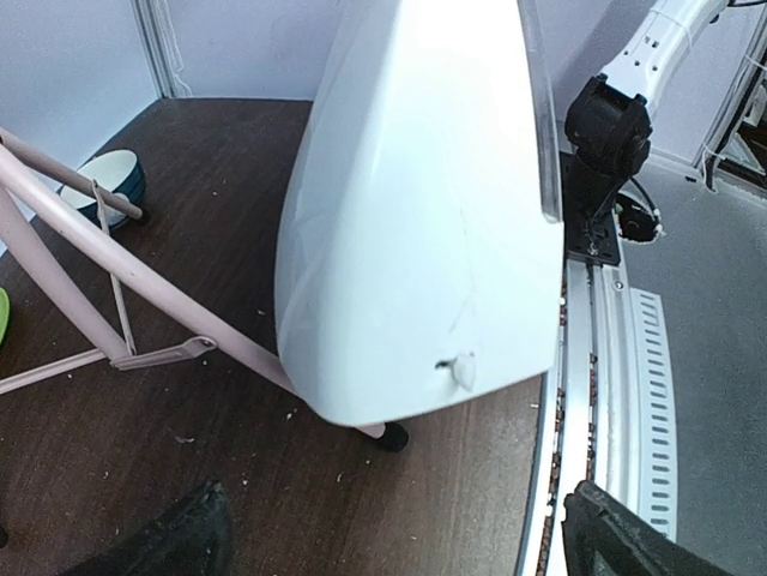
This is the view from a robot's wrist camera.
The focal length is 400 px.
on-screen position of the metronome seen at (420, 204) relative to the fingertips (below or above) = above
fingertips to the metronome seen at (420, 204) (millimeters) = 83
